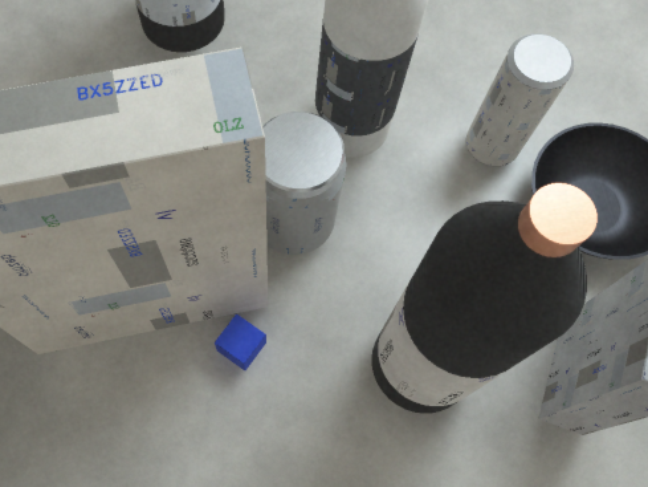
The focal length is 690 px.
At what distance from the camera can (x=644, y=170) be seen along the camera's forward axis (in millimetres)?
671

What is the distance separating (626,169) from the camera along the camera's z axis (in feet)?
2.229

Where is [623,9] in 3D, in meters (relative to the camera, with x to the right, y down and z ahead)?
(0.314, -0.245, 0.768)

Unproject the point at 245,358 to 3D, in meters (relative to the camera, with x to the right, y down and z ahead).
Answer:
(-0.065, 0.096, 0.566)

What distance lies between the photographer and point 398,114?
70.1 centimetres

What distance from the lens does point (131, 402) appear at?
1.888ft

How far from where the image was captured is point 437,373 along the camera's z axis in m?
0.460

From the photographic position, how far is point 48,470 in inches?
21.64

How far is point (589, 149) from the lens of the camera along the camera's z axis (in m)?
0.680

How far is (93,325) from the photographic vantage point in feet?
1.801

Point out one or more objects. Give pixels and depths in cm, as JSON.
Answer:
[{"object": "cube", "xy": [240, 341], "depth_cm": 57.1}, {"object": "bottle", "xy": [485, 297], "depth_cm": 36.0}, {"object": "box", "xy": [638, 345], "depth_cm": 45.8}, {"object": "can", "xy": [518, 98], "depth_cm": 58.3}]
